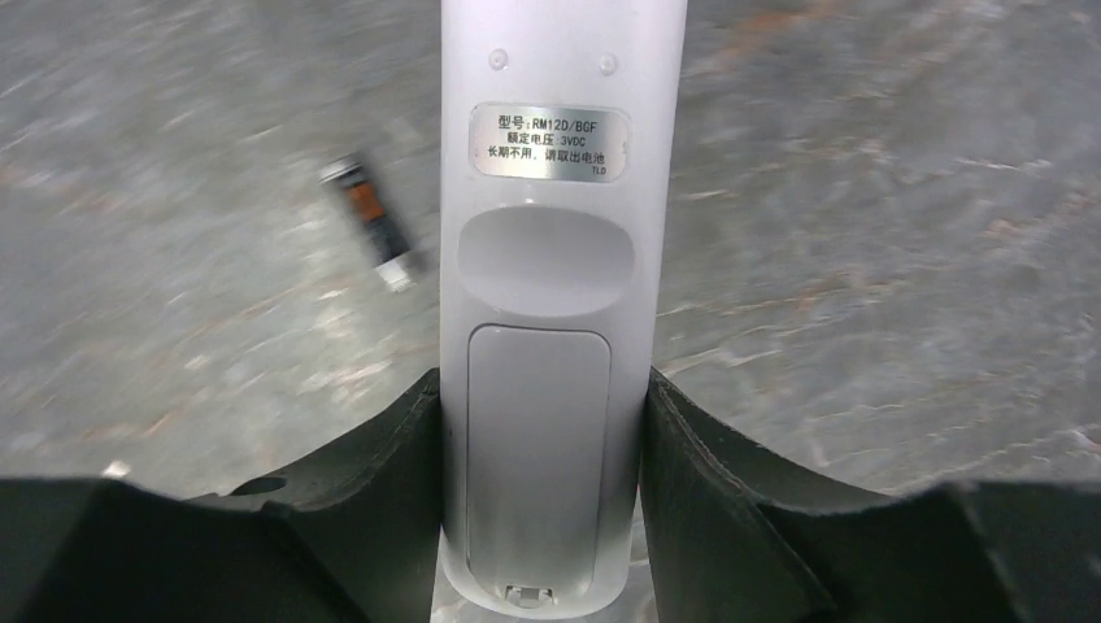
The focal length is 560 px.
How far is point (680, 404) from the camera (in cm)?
11.1
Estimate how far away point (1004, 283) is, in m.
0.192
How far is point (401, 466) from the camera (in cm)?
8.9
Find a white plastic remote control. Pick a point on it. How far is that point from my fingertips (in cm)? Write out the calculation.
Where the fingertips would meet: at (542, 377), depth ~ 14.9 cm
White plastic remote control: at (564, 65), depth ~ 9.4 cm
Forward = object depth - fingertip depth = 9.4 - 14.9 = -5.5 cm
Right of the fingertips ~ 0.4 cm
Down from the fingertips ~ -5.9 cm
Distance = sqrt(forward**2 + right**2 + down**2) = sqrt((-5.5)**2 + 0.4**2 + (-5.9)**2) = 8.1 cm
